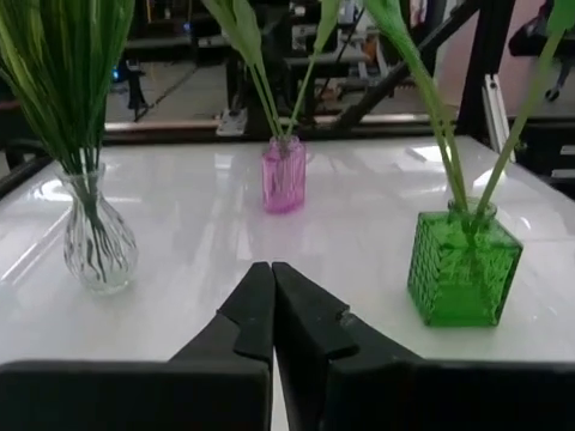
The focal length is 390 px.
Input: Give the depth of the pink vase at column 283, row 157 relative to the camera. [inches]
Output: 17 in
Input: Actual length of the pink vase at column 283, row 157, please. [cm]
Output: 8 cm
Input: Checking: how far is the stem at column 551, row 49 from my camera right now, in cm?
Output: 18 cm
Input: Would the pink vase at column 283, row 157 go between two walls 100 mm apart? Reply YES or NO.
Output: YES
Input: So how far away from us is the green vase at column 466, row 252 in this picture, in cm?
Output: 26 cm
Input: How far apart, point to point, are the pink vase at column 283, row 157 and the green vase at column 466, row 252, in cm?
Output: 23 cm
